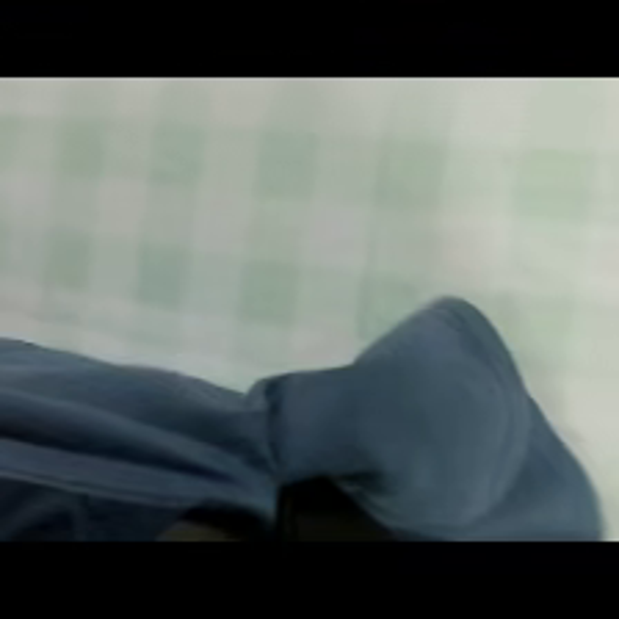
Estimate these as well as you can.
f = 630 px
Input: Is point (x=145, y=120) less than 990 millimetres from the camera?
Output: Yes.
Input: How far away does point (x=487, y=435) sit from the point where this was shot?
Output: About 342 millimetres.
Input: From the viewpoint of this shot, is point (x=565, y=418) under 200 millimetres away?
Output: No.
Input: Depth estimate for point (x=134, y=286), please.
Output: About 440 millimetres.
Input: What's the camera's distance to point (x=556, y=399)?
Output: About 342 millimetres.
Input: How far is point (x=134, y=286) to point (x=496, y=330)?
Output: About 239 millimetres.
